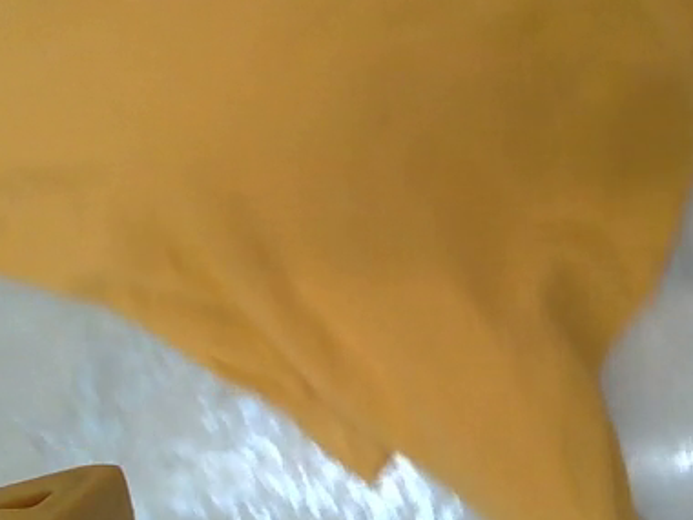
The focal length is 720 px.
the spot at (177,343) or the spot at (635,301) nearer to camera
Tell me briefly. The spot at (635,301) is closer to the camera.
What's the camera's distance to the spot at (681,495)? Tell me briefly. The depth is 187 millimeters.
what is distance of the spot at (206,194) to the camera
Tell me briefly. 216 millimeters, roughly.
